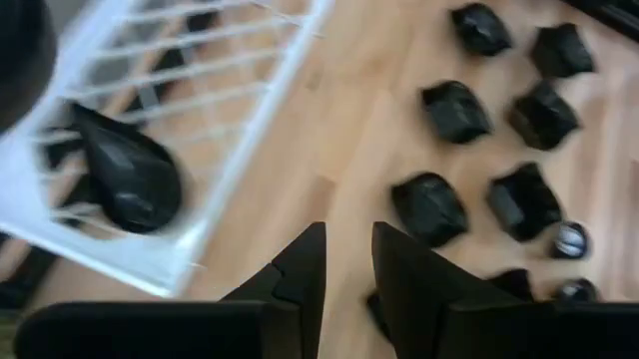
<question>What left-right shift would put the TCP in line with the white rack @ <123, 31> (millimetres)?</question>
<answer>left: 149 mm</answer>
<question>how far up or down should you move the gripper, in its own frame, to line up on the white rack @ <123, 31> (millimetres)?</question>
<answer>up: 79 mm</answer>
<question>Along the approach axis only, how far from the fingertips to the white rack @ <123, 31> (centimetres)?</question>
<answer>around 14.8 cm</answer>
